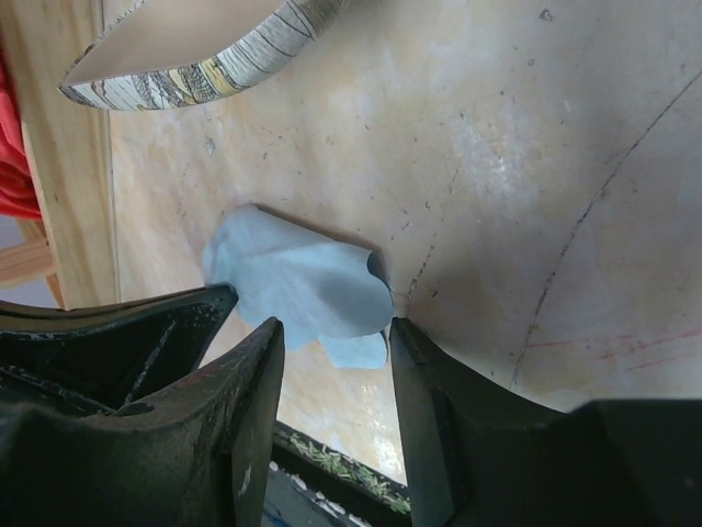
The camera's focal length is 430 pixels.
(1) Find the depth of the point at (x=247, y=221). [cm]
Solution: 19.4 cm.
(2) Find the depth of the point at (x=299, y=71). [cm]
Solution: 14.5 cm.
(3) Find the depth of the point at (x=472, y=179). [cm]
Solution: 11.2 cm.
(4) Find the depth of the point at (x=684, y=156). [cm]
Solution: 7.8 cm.
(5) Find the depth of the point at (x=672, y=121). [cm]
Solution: 7.8 cm.
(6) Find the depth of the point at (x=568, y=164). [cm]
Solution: 9.3 cm.
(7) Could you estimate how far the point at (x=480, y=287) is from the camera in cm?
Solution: 12.1 cm.
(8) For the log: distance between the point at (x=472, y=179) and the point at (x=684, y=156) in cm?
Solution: 4.5 cm.
